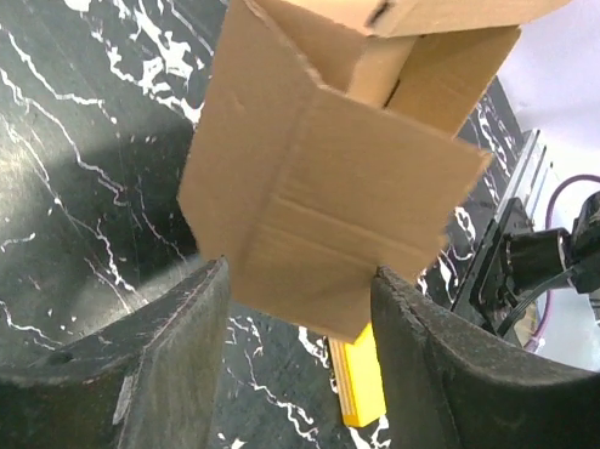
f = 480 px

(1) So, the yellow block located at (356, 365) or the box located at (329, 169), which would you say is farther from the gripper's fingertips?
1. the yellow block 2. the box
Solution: 1.
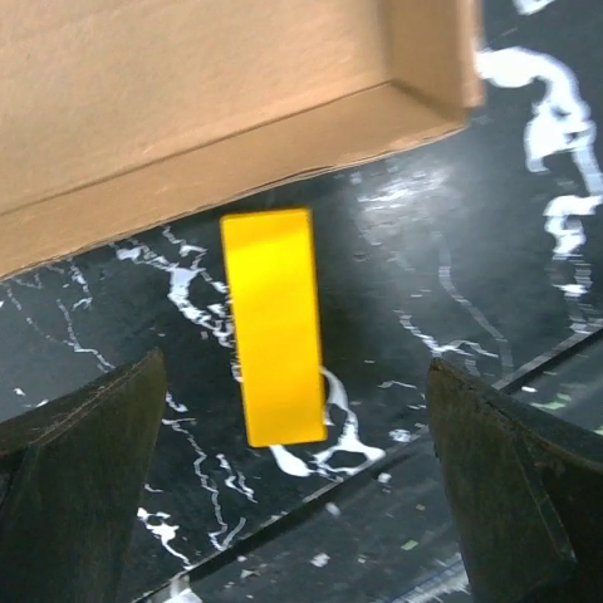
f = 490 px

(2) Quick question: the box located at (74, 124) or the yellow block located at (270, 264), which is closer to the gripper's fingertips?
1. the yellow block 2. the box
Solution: 1.
